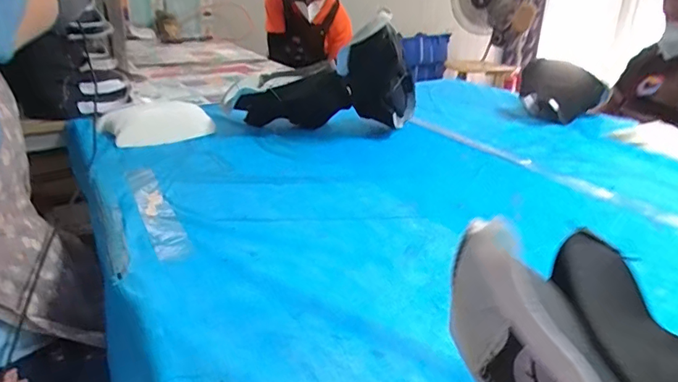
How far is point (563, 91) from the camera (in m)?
1.17
